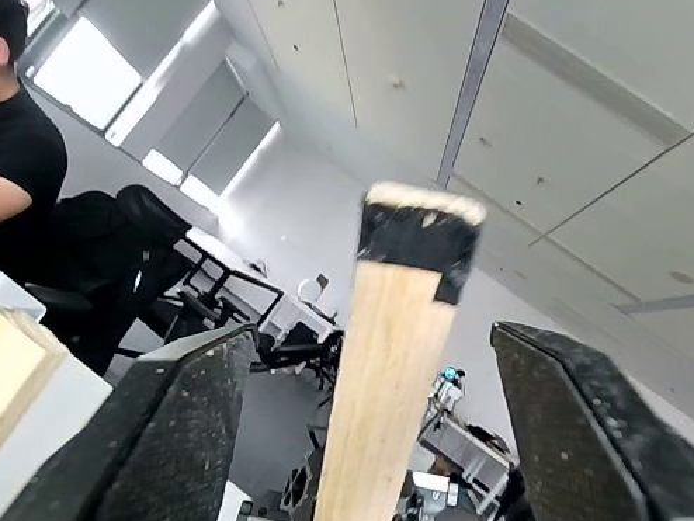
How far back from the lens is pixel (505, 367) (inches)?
3.9 in.

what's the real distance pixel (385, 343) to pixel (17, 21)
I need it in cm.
It comes to 127.5 cm.

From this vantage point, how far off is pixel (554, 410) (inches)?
That's 2.6 in.

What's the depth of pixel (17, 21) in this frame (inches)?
39.6 in, roughly.

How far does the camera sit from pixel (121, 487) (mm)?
Roughly 51 mm from the viewpoint.

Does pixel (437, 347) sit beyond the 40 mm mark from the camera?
Yes

